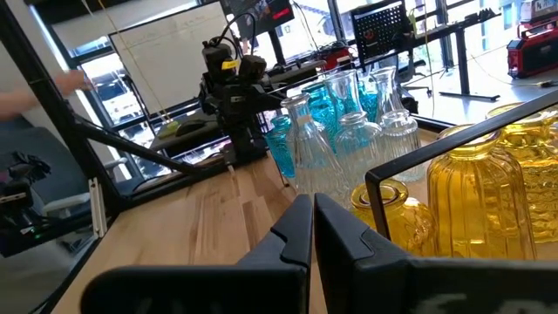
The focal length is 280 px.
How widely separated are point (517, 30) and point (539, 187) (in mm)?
4040

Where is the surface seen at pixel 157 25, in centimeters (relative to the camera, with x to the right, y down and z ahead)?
(-132.5, -136.8, 293.1)

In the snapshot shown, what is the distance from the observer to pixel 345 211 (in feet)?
0.286

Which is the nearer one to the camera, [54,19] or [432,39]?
[432,39]

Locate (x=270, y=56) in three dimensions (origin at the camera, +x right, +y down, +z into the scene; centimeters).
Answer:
(-7.5, -55.6, 156.4)

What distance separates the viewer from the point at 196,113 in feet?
4.315

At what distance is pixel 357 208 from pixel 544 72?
12.911 ft

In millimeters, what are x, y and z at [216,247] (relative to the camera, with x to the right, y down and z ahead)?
(-106, 142, 445)

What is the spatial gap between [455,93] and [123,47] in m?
3.665

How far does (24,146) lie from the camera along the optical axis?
1.844 meters

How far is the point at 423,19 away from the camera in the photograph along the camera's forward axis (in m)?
2.519

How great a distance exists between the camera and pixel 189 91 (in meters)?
3.144

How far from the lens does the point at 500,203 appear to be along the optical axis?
190 millimetres

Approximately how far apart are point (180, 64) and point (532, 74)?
12.362ft

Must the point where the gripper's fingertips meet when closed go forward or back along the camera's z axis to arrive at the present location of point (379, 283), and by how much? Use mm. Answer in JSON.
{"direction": "back", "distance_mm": 62}

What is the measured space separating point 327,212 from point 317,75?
1.143 m

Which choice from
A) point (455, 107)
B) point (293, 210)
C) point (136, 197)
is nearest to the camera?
point (293, 210)

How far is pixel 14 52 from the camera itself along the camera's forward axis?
577mm

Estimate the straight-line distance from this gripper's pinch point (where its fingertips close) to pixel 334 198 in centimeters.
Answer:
23.8

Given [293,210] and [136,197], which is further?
[136,197]

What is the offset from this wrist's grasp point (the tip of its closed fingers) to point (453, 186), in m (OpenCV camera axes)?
(0.107, 0.002, 0.087)

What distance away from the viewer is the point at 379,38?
2.259 m

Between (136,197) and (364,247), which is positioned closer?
(364,247)

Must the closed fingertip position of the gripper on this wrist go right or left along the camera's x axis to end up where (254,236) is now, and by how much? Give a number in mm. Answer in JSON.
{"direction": "left", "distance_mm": 57}

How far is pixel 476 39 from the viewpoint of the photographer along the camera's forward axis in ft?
11.296

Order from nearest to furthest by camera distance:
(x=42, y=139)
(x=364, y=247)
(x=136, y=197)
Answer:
(x=364, y=247)
(x=136, y=197)
(x=42, y=139)

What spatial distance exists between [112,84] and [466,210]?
3.810 metres
